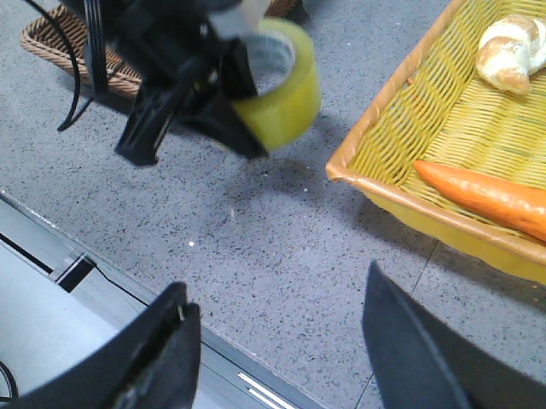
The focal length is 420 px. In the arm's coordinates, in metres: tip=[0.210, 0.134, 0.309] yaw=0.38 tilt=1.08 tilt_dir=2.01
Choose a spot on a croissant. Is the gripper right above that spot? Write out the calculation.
Croissant: pixel (513, 44)
Going straight down, the gripper lands: below the picture
Gap right in the picture ≈ 0.211 m
Gap up in the picture ≈ 0.313 m
Picture right, in the arm's axes = (cos(yaw), sin(yaw)) = (cos(0.38), sin(0.38)) = (0.929, 0.371)
Picture up, in the arm's axes = (-sin(yaw), cos(yaw)) = (-0.371, 0.929)
Move = gap right * picture right + gap up * picture up = 0.211 * (0.929, 0.371) + 0.313 * (-0.371, 0.929) = (0.080, 0.369) m
Goal = tip + move = (0.210, 0.134) + (0.080, 0.369) = (0.290, 0.503) m
Distance to move = sqrt(0.080^2 + 0.369^2) = 0.378 m
Lined up (within 0.02 m)? 0.378 >= 0.02, so no
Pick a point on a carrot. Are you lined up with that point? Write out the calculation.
Carrot: pixel (513, 204)
Going straight down, the gripper lands: below the picture
Gap right in the picture ≈ 0.152 m
Gap up in the picture ≈ 0.138 m
Picture right, in the arm's axes = (cos(yaw), sin(yaw)) = (cos(0.38), sin(0.38)) = (0.929, 0.371)
Picture up, in the arm's axes = (-sin(yaw), cos(yaw)) = (-0.371, 0.929)
Move = gap right * picture right + gap up * picture up = 0.152 * (0.929, 0.371) + 0.138 * (-0.371, 0.929) = (0.090, 0.185) m
Goal = tip + move = (0.210, 0.134) + (0.090, 0.185) = (0.300, 0.319) m
Distance to move = sqrt(0.090^2 + 0.185^2) = 0.206 m
Lined up (within 0.02 m)? 0.206 >= 0.02, so no
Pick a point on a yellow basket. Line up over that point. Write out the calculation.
Yellow basket: pixel (435, 112)
Going straight down, the gripper lands: below the picture
Gap right in the picture ≈ 0.134 m
Gap up in the picture ≈ 0.264 m
Picture right, in the arm's axes = (cos(yaw), sin(yaw)) = (cos(0.38), sin(0.38)) = (0.929, 0.371)
Picture up, in the arm's axes = (-sin(yaw), cos(yaw)) = (-0.371, 0.929)
Move = gap right * picture right + gap up * picture up = 0.134 * (0.929, 0.371) + 0.264 * (-0.371, 0.929) = (0.027, 0.295) m
Goal = tip + move = (0.210, 0.134) + (0.027, 0.295) = (0.237, 0.429) m
Distance to move = sqrt(0.027^2 + 0.295^2) = 0.296 m
Lined up before moving (within 0.02 m)? 0.296 >= 0.02, so no
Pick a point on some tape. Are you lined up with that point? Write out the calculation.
Tape: pixel (281, 114)
Going straight down, the gripper lands: below the picture
Gap right in the picture ≈ -0.004 m
Gap up in the picture ≈ 0.200 m
Picture right, in the arm's axes = (cos(yaw), sin(yaw)) = (cos(0.38), sin(0.38)) = (0.929, 0.371)
Picture up, in the arm's axes = (-sin(yaw), cos(yaw)) = (-0.371, 0.929)
Move = gap right * picture right + gap up * picture up = -0.004 * (0.929, 0.371) + 0.200 * (-0.371, 0.929) = (-0.078, 0.184) m
Goal = tip + move = (0.210, 0.134) + (-0.078, 0.184) = (0.132, 0.318) m
Distance to move = sqrt((-0.078)^2 + 0.184^2) = 0.200 m
Lined up (within 0.02 m)? 0.200 >= 0.02, so no
